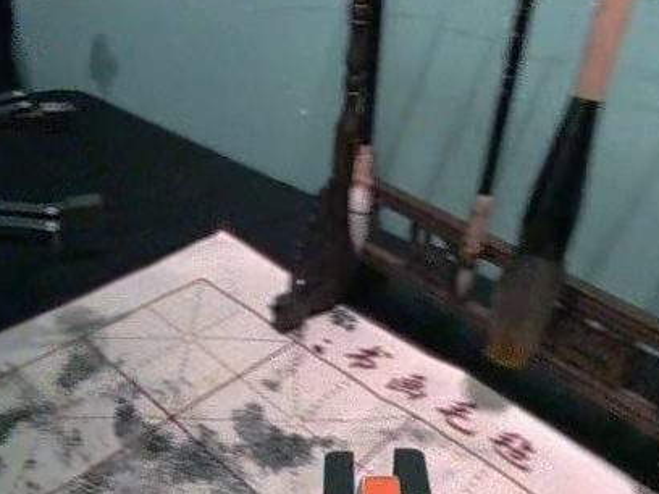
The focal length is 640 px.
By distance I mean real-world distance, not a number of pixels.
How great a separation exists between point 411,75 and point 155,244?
0.240 meters

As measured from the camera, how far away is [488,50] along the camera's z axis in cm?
43.7

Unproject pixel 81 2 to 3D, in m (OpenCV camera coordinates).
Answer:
(-0.286, -0.282, 0.744)

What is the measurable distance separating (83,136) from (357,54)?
0.438m

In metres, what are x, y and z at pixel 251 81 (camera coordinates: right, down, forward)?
(-0.073, -0.155, 0.603)

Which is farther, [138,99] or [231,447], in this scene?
[138,99]

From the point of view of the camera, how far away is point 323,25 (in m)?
0.521

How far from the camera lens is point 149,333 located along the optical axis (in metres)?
0.423

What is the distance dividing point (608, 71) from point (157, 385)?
294mm

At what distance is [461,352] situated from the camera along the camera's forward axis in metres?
0.415

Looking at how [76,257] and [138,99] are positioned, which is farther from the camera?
[138,99]

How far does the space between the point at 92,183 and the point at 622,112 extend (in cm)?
45.3

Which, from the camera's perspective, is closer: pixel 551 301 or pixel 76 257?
pixel 551 301

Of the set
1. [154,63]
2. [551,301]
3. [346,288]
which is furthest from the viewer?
[154,63]

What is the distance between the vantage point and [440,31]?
455 mm

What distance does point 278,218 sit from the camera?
0.557 m

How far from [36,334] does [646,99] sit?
41.0cm

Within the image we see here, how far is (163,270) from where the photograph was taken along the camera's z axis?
19.09 inches

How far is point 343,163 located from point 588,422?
8.37 inches

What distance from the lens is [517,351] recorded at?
0.319 metres

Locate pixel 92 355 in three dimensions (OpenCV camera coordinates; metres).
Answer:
(-0.150, 0.069, 0.403)

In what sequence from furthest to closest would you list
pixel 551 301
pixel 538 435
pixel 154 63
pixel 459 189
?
pixel 154 63 > pixel 459 189 > pixel 538 435 > pixel 551 301

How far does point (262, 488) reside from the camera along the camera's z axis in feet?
1.060
